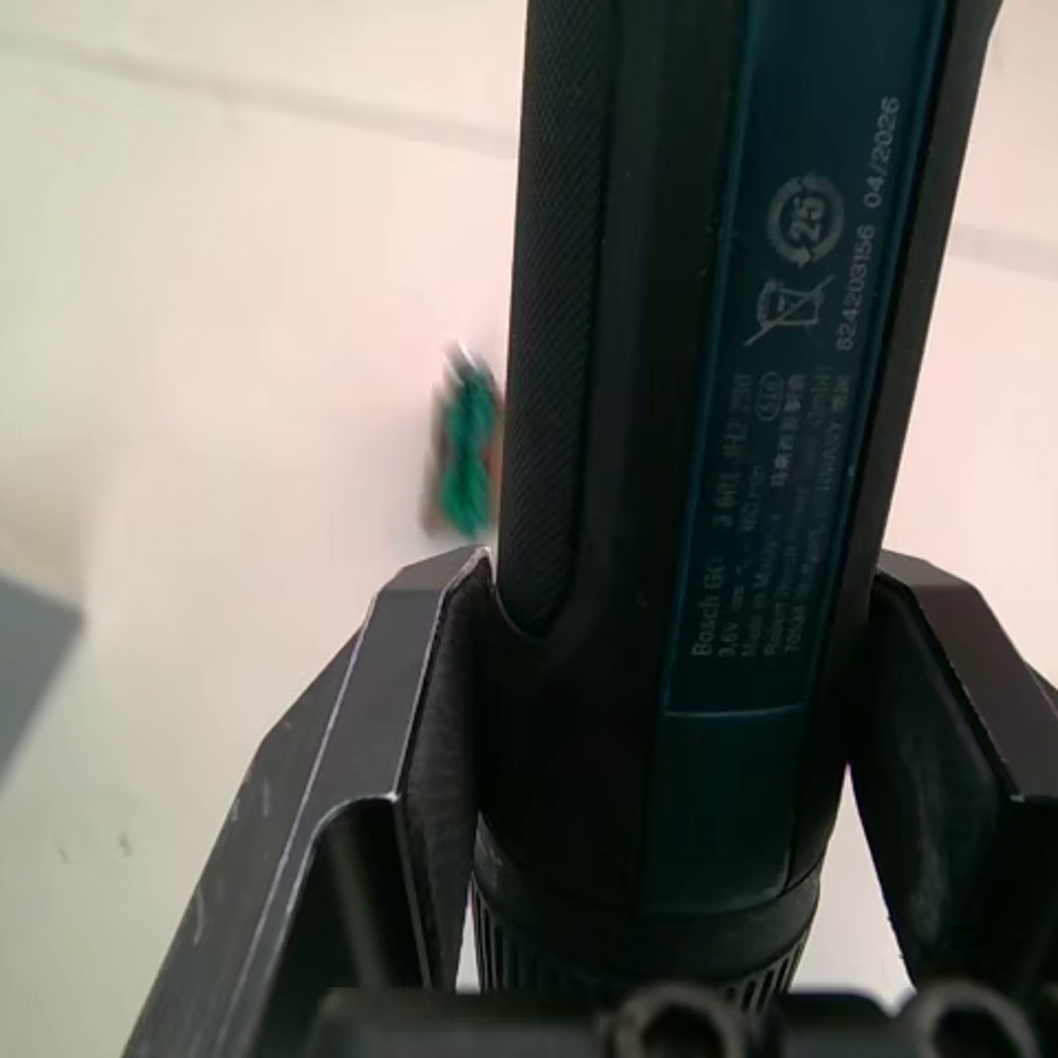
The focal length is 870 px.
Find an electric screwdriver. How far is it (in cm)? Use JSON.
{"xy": [739, 175], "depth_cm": 5.8}
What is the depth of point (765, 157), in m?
0.058
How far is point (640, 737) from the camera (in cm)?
7.2
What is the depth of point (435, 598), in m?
0.078
